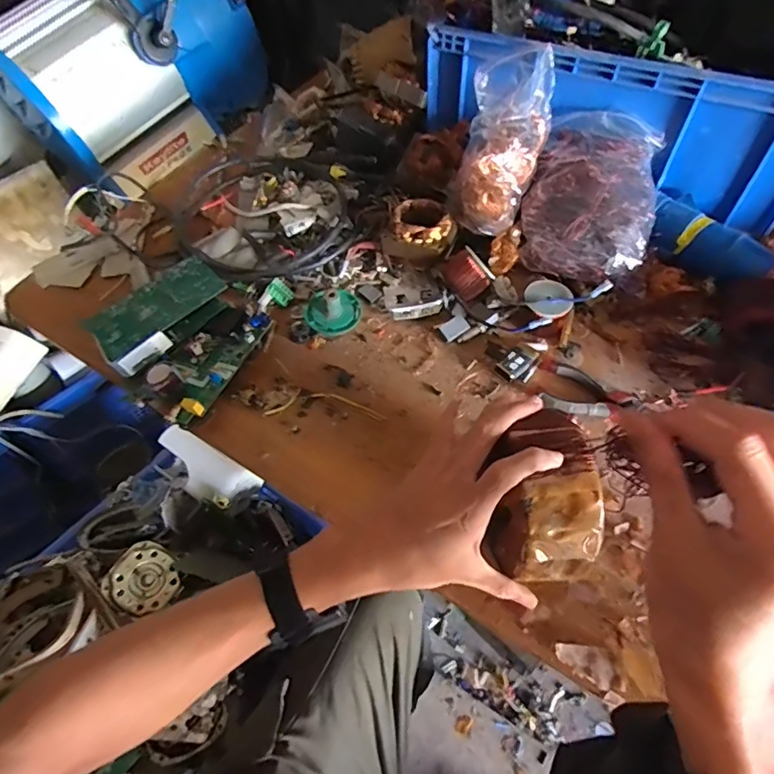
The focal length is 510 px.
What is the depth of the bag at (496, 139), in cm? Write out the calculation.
Endpoints: (530, 46), (487, 236)
Real size ≈ 23.3 cm
Apparent size = √((530 − 487)² + (236 − 46)²) = 195 px
Depth = focal length × real size / apparent size = 510 × 23.3 / 195 = 60.9 cm
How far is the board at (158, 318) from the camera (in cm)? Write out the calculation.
Endpoints: (103, 355), (203, 262)
Real size ≈ 15.8 cm
Apparent size = √((203 − 103)² + (355 − 262)²) = 137 px
Depth = focal length × real size / apparent size = 510 × 15.8 / 137 = 58.8 cm
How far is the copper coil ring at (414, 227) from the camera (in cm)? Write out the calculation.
Endpoints: (381, 234), (456, 234)
Real size ≈ 9.3 cm
Apparent size = 456 − 381 = 75 px
Depth = focal length × real size / apparent size = 510 × 9.3 / 75 = 63.2 cm
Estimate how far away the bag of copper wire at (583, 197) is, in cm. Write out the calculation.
Endpoints: (592, 110), (592, 284)
Real size ≈ 21.3 cm
Apparent size = 284 − 110 = 174 px
Depth = focal length × real size / apparent size = 510 × 21.3 / 174 = 62.4 cm
